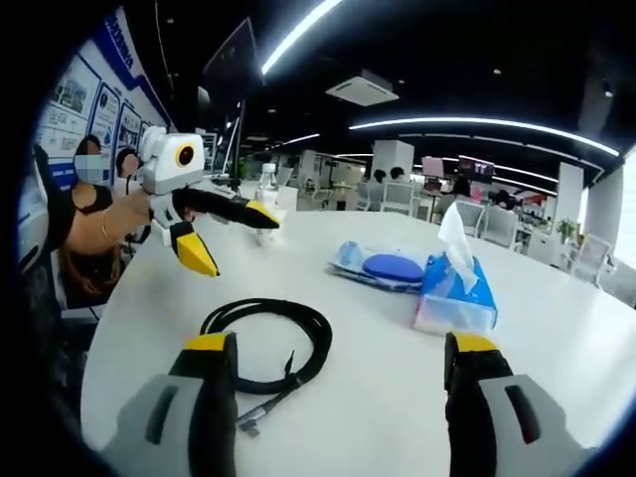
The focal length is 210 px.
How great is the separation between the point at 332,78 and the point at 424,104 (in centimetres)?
171.5

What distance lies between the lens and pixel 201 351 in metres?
0.08

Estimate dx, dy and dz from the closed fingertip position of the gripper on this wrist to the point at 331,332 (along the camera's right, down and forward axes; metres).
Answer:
(-0.014, 0.030, 0.068)

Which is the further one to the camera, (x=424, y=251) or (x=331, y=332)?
(x=424, y=251)

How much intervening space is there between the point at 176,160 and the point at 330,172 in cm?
481.5

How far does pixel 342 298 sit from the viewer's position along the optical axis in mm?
286

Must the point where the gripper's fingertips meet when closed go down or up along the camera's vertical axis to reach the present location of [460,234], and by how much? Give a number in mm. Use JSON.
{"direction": "up", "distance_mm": 70}

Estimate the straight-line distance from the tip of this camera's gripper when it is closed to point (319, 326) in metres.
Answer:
0.09

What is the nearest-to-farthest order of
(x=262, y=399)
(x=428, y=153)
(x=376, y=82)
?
(x=262, y=399), (x=376, y=82), (x=428, y=153)

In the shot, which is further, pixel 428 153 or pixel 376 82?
pixel 428 153

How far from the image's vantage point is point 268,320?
0.22 metres

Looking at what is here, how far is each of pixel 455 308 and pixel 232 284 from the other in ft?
0.98

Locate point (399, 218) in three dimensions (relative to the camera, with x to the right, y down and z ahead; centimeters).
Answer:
(34.5, -14.4, 107.2)

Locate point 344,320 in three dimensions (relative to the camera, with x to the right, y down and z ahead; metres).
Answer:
(0.012, 0.089, 0.240)

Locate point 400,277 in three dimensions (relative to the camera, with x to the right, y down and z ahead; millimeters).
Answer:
(111, 54, 340)

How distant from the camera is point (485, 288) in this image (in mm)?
192

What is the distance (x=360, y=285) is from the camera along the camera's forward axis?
0.33m

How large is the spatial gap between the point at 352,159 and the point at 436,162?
240.5 cm

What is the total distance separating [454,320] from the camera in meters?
0.20

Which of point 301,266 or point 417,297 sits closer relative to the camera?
point 417,297

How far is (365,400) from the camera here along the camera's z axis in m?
0.13

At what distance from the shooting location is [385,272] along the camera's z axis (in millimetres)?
351

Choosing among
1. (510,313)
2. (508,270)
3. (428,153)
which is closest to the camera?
(510,313)

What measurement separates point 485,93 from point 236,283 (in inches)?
153.16

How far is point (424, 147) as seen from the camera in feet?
14.35

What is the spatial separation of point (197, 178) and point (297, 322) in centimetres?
22.2

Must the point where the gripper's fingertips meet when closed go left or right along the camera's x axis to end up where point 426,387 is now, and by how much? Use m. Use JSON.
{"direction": "right", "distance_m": 0.072}
